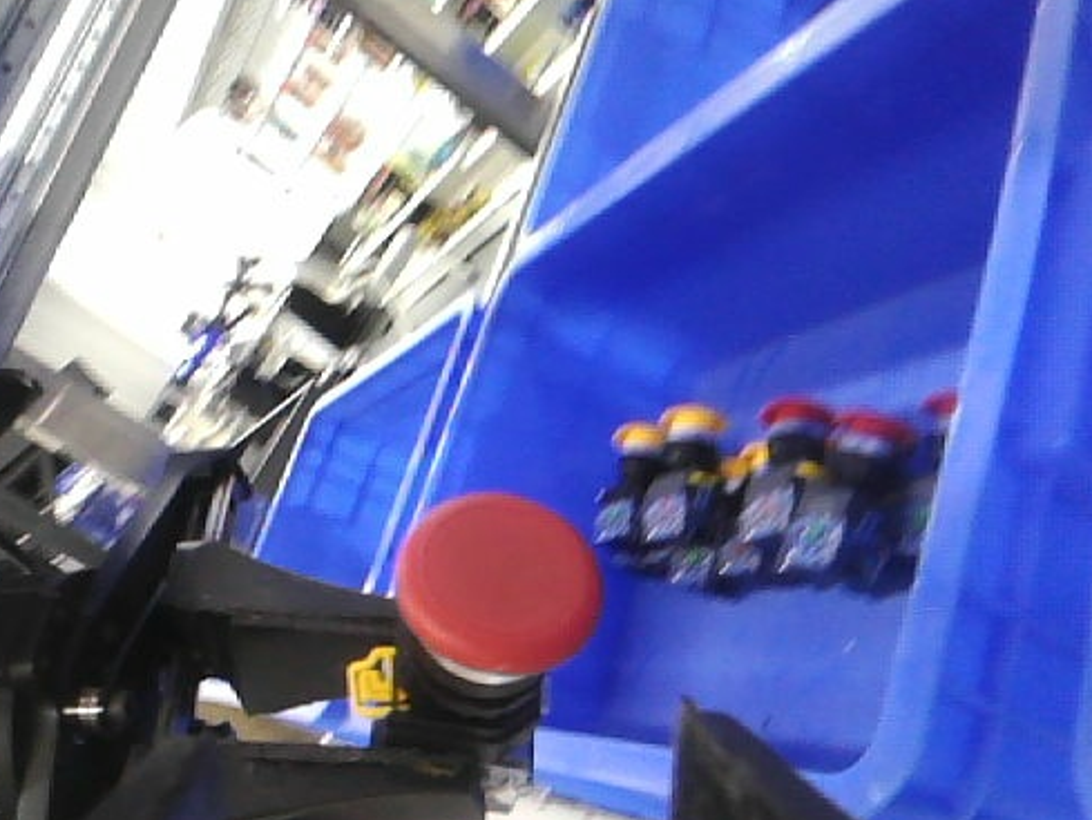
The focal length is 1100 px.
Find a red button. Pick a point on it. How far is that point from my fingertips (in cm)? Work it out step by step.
Where the fingertips would meet: at (452, 805), depth: about 11.7 cm
Red button: at (499, 575), depth: about 19.6 cm
Forward = object depth - fingertip depth = 19.6 - 11.7 = 7.9 cm
Right of the fingertips: about 1.0 cm
Down from the fingertips: about -1.9 cm
Straight-line distance = sqrt(forward^2 + right^2 + down^2) = sqrt(7.9^2 + 1.0^2 + (-1.9)^2) = 8.2 cm
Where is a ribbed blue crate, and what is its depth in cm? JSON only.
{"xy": [662, 54], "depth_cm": 79.3}
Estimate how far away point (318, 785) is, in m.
0.223
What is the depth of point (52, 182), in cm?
108.5
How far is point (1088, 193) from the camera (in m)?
0.314
